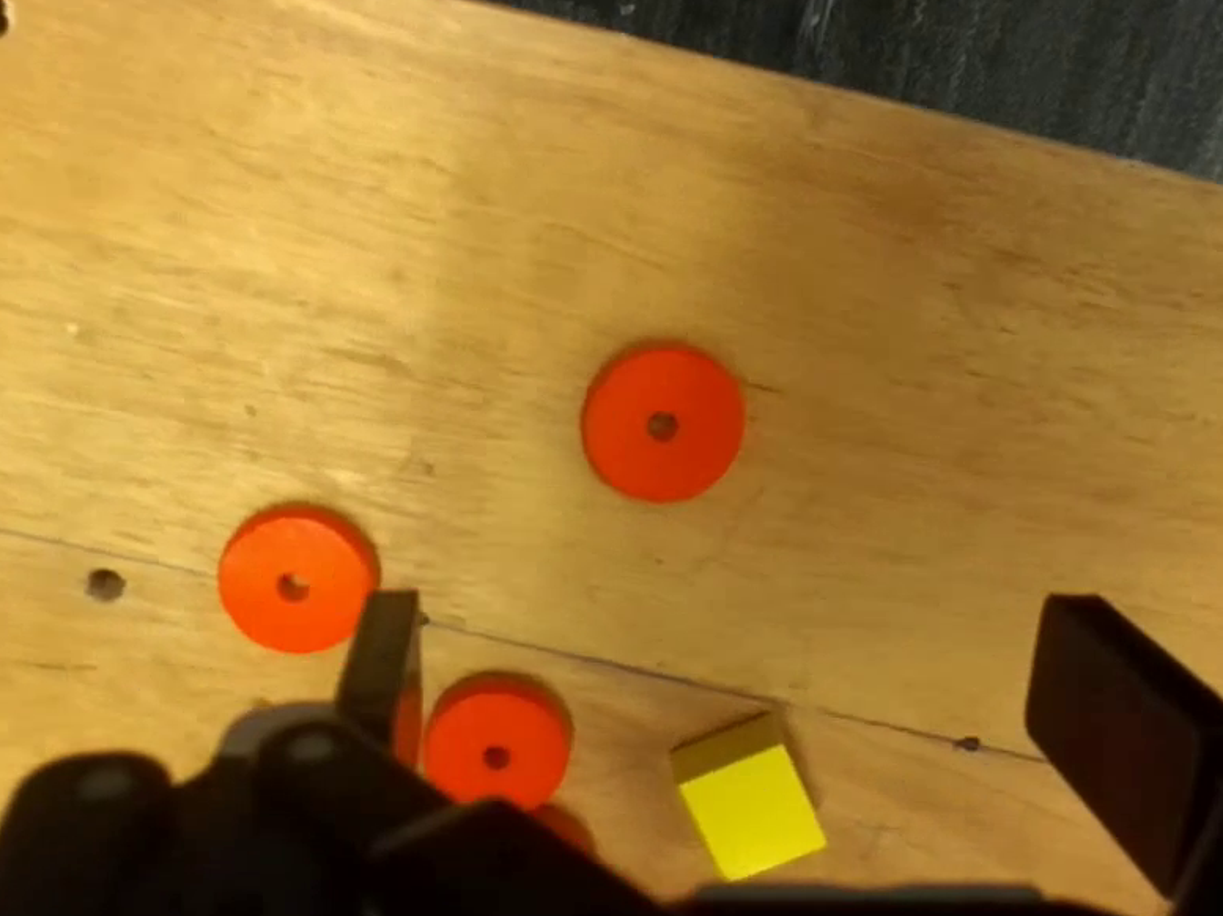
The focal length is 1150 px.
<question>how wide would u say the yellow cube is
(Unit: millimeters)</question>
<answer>29</answer>
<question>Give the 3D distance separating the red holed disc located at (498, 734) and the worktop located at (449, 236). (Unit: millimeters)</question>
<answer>120</answer>
